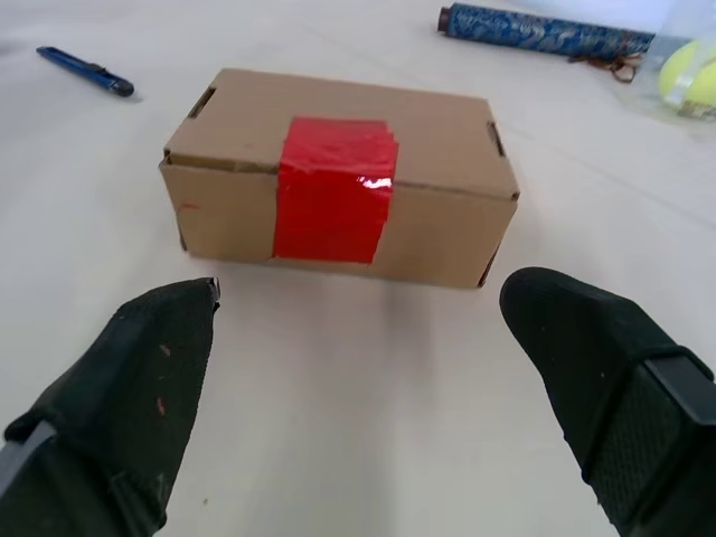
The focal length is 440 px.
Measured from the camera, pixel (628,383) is 6 cm away.
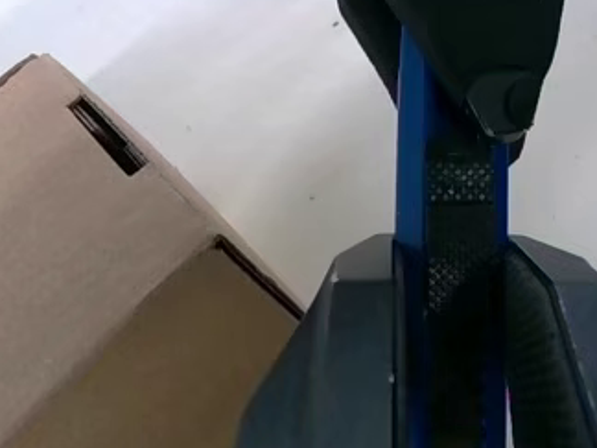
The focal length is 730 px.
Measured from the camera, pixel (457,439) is 9 cm away.
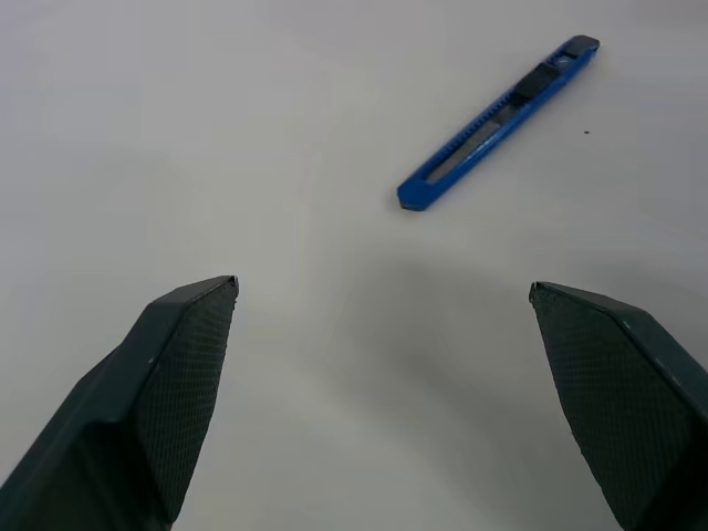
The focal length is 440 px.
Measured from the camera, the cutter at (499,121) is 19 cm away.
